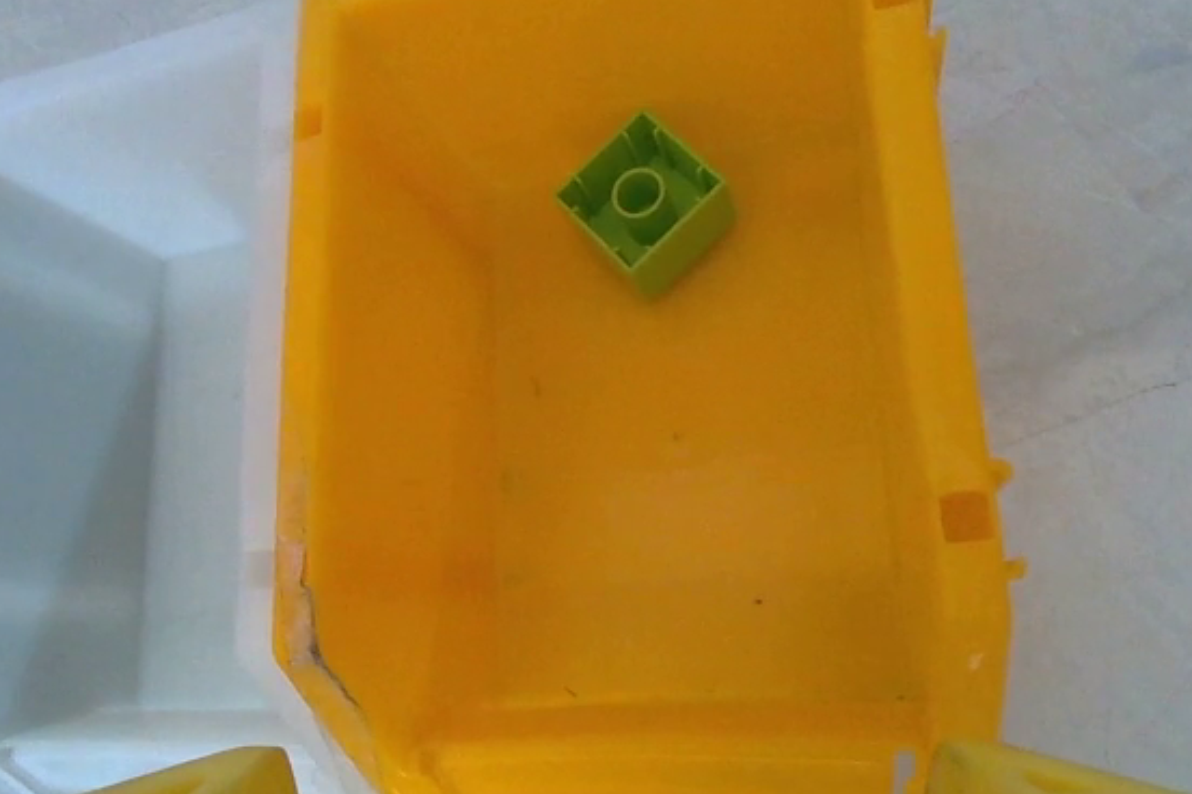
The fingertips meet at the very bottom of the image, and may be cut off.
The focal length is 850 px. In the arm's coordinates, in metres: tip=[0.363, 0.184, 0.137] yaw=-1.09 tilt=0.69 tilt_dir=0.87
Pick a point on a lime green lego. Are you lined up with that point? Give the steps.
Lime green lego: at (648, 201)
Spot straight below the gripper: (726, 711)
Offset right in the picture ≈ -0.019 m
Offset up in the picture ≈ 0.122 m
Picture right, in the arm's axes = (cos(yaw), sin(yaw)) = (cos(-1.09), sin(-1.09)) = (0.462, -0.887)
Picture up, in the arm's axes = (-sin(yaw), cos(yaw)) = (0.887, 0.462)
Move = offset right · picture right + offset up · picture up = -0.019 · (0.462, -0.887) + 0.122 · (0.887, 0.462) = (0.099, 0.073) m
Target = tip + move = (0.363, 0.184) + (0.099, 0.073) = (0.462, 0.257) m
Length of the move = √(0.099² + 0.073²) = 0.123 m
Lined up (within 0.02 m)? 0.123 ≥ 0.02, so no
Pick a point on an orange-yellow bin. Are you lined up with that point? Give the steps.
Orange-yellow bin: at (951, 380)
Spot straight below the gripper: (726, 711)
Offset right in the picture ≈ 0.043 m
Offset up in the picture ≈ 0.053 m
Picture right, in the arm's axes = (cos(yaw), sin(yaw)) = (cos(-1.09), sin(-1.09)) = (0.462, -0.887)
Picture up, in the arm's axes = (-sin(yaw), cos(yaw)) = (0.887, 0.462)
Move = offset right · picture right + offset up · picture up = 0.043 · (0.462, -0.887) + 0.053 · (0.887, 0.462) = (0.067, -0.014) m
Target = tip + move = (0.363, 0.184) + (0.067, -0.014) = (0.430, 0.170) m
Length of the move = √(0.067² + (-0.014)²) = 0.068 m
Lined up (within 0.02 m)? 0.068 ≥ 0.02, so no
